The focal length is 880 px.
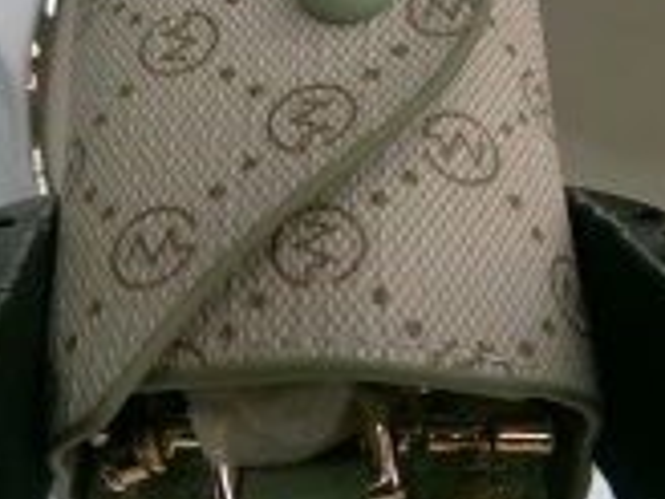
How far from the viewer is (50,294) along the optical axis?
0.306 ft

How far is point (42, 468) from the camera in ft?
0.293

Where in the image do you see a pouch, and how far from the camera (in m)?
[306,123], 0.090 m

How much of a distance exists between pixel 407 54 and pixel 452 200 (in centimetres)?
1.6

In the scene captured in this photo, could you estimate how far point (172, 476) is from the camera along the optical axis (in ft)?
0.313

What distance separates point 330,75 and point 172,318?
0.030 m

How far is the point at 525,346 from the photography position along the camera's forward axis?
8.8cm

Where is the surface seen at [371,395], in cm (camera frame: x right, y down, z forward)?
(0.4, 1.5, 9.2)

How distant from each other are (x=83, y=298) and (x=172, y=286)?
11 mm

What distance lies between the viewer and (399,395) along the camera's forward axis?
93 mm

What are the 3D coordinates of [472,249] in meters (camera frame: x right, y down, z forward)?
(0.014, 0.000, 0.089)

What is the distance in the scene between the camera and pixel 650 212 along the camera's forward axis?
0.338 ft

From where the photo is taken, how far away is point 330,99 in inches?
3.60

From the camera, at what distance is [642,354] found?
9.0 cm

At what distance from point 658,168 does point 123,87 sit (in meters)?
0.098
